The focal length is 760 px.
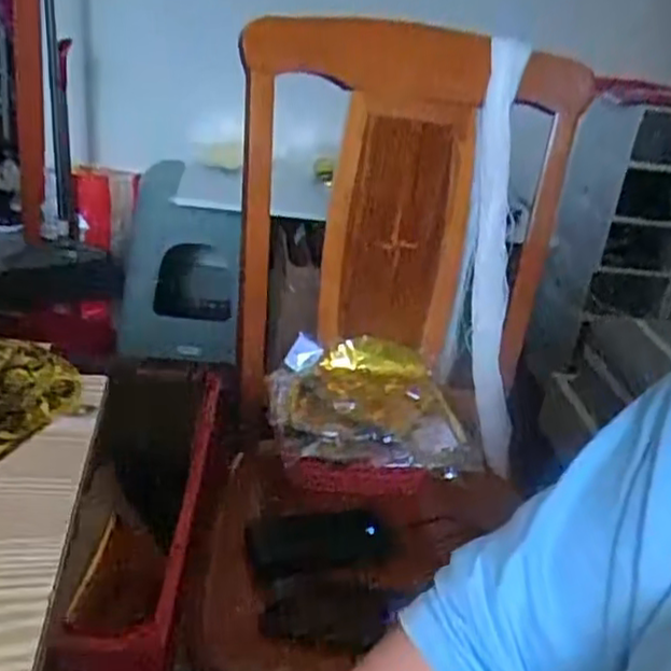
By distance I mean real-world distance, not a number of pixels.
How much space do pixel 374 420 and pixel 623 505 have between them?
669 mm

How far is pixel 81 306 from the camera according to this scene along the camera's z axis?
8.406ft

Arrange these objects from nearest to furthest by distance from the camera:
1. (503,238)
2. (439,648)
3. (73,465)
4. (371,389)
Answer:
(439,648) → (73,465) → (371,389) → (503,238)

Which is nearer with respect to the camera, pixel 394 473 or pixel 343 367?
pixel 394 473

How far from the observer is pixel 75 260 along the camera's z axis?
7.952ft

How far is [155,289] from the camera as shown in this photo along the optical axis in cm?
239.1

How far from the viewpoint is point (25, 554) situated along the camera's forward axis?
34.5cm

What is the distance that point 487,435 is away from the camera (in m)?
1.15

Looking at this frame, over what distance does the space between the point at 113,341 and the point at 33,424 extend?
2322mm

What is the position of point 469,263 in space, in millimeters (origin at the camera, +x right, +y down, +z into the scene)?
(208, -112, 1187)

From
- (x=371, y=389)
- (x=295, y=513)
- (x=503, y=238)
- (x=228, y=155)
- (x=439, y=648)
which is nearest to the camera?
(x=439, y=648)

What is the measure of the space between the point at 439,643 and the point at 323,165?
2.30 metres

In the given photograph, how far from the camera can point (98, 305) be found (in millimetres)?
2570

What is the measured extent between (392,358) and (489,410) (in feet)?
0.59

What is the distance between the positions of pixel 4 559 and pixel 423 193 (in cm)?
84.2

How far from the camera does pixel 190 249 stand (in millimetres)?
2191

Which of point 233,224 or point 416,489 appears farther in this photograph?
point 233,224

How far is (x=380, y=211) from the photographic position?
3.512 ft

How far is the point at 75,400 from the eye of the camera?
46.8 centimetres

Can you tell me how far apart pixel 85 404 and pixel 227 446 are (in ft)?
2.03

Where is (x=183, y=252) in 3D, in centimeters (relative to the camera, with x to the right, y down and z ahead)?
(-43.9, -23.9, 220.2)

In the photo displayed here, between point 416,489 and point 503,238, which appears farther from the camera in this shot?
point 503,238

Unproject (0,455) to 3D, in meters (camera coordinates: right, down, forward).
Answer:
(-0.183, 0.065, 0.416)
